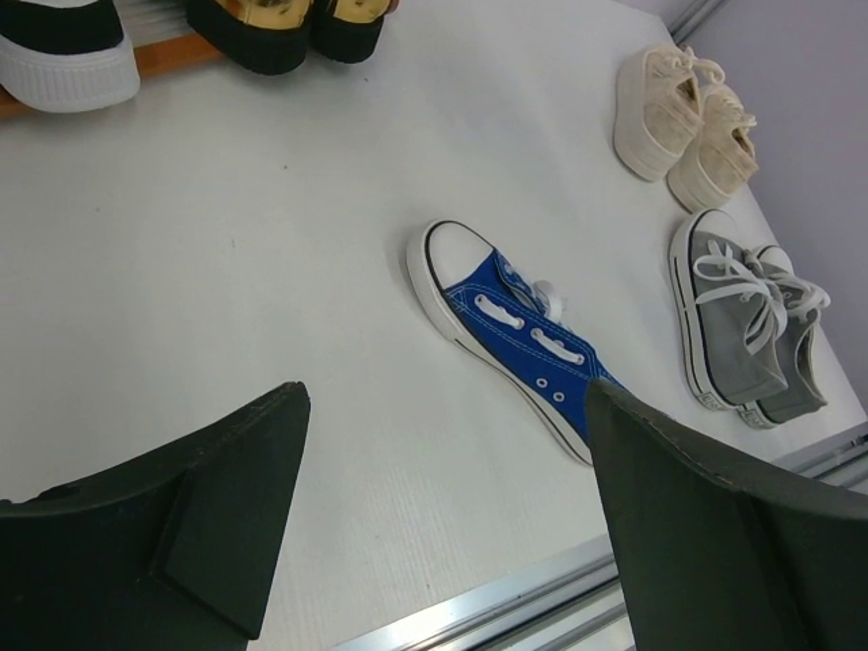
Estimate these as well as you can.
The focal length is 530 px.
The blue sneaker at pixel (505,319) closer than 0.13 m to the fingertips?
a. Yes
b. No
b.
